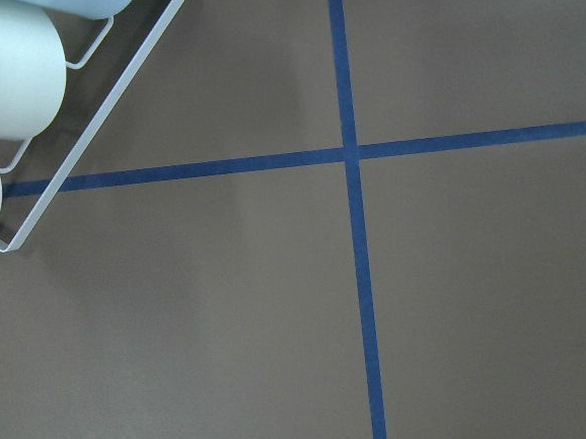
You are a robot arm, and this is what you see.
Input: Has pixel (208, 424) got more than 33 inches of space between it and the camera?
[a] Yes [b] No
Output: b
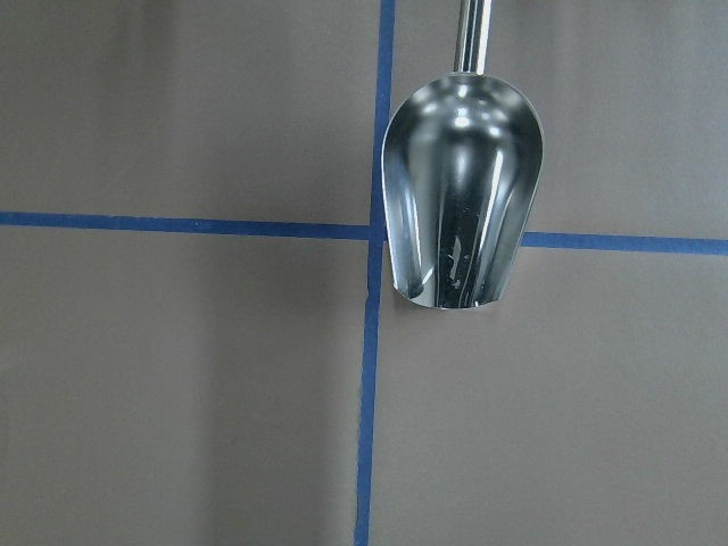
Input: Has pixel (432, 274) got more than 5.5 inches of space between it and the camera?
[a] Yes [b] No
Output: a
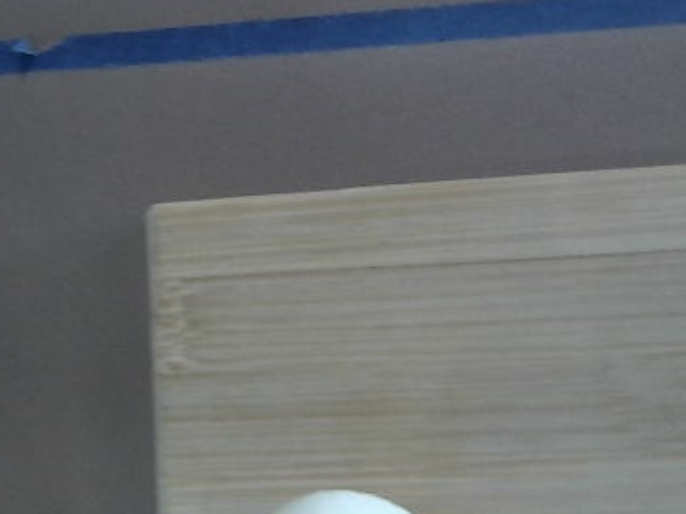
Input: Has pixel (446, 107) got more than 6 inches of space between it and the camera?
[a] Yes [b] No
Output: a
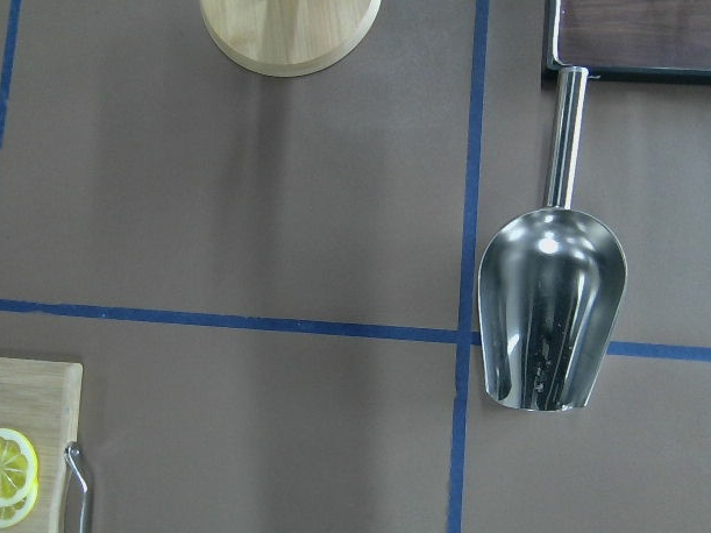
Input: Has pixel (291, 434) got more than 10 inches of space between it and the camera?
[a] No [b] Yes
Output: b
